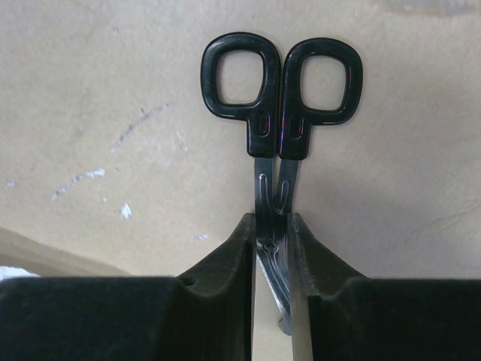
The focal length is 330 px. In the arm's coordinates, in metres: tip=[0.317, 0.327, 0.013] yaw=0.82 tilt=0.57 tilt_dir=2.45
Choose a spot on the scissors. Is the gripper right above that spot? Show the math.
Scissors: at (277, 116)
Spot straight below the gripper: (272, 219)
Offset right in the image ≈ 0.002 m
Offset up in the image ≈ 0.047 m
Image right, in the arm's axes = (cos(yaw), sin(yaw)) = (cos(0.82), sin(0.82)) = (0.682, 0.731)
Image up, in the arm's axes = (-sin(yaw), cos(yaw)) = (-0.731, 0.682)
Move = offset right · image right + offset up · image up = 0.002 · (0.682, 0.731) + 0.047 · (-0.731, 0.682) = (-0.033, 0.034) m
Target = tip + move = (0.317, 0.327) + (-0.033, 0.034) = (0.284, 0.361) m
Distance to move = √((-0.033)² + 0.034²) = 0.047 m
Lined up (within 0.02 m)? 0.047 ≥ 0.02, so no
